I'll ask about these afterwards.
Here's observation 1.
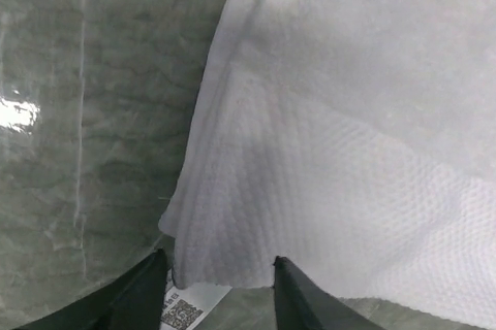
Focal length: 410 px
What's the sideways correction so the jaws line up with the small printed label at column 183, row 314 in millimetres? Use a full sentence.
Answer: The off-center distance of the small printed label at column 183, row 314 from the gripper centerline is 18 millimeters left.
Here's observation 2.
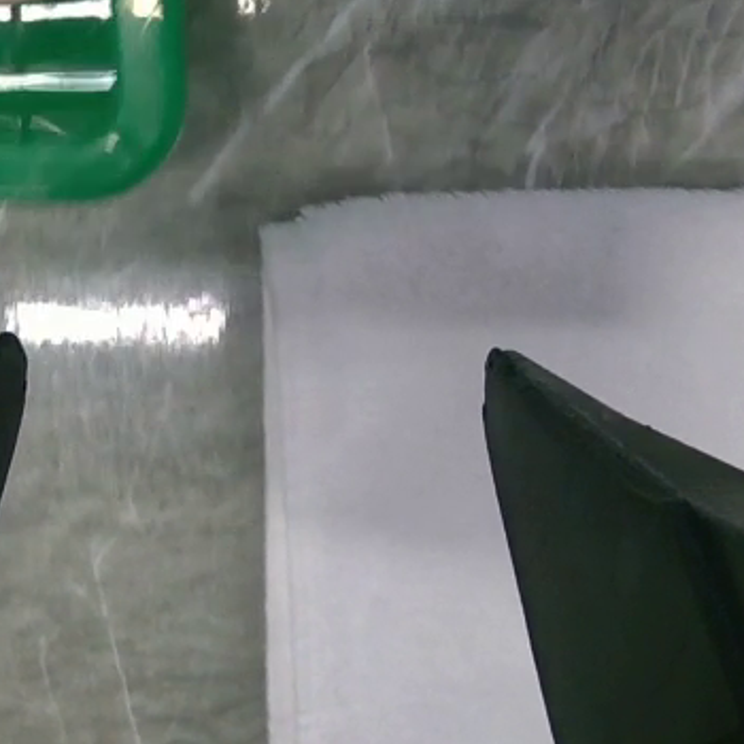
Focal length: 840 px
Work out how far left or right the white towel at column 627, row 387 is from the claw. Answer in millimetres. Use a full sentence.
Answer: Relative to the jaws, the side-to-side position of the white towel at column 627, row 387 is 96 millimeters right.
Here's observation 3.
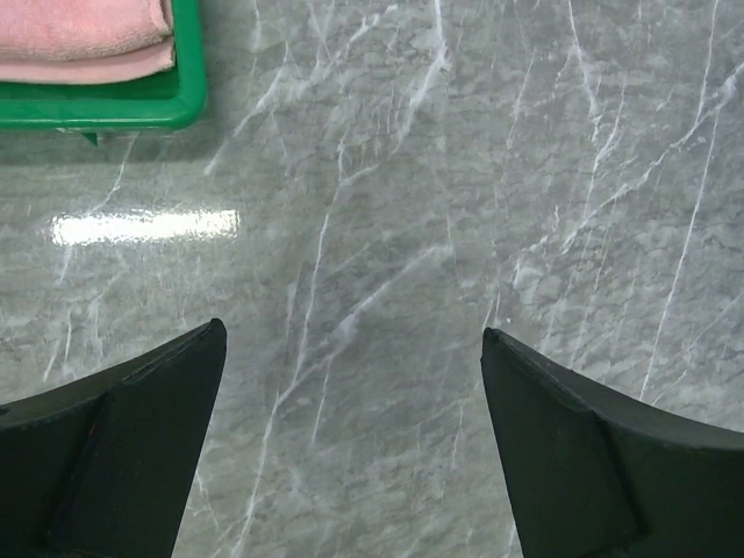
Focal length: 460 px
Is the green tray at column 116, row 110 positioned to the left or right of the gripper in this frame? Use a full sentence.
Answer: For alignment with the green tray at column 116, row 110, the direction of travel is left.
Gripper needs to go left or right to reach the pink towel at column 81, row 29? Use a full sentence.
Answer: Measured against the claw, the pink towel at column 81, row 29 lies left.
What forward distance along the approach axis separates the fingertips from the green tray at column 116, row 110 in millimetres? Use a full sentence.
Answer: In the pointing direction, the distance still to close between the jaws and the green tray at column 116, row 110 is 108 millimeters.
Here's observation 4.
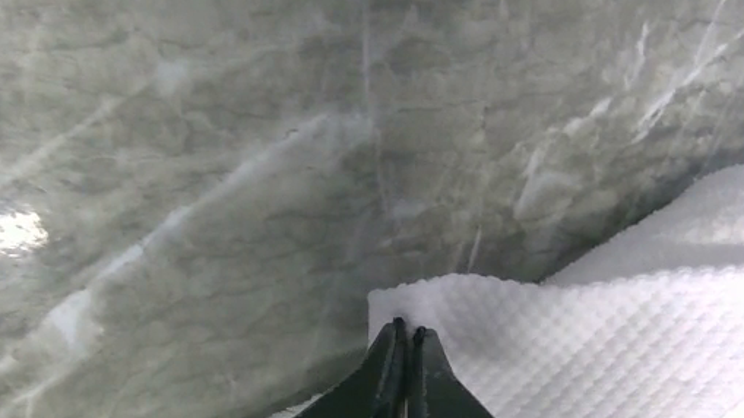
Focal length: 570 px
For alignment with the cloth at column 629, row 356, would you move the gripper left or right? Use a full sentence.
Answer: To line up with the cloth at column 629, row 356, the gripper must shift right.
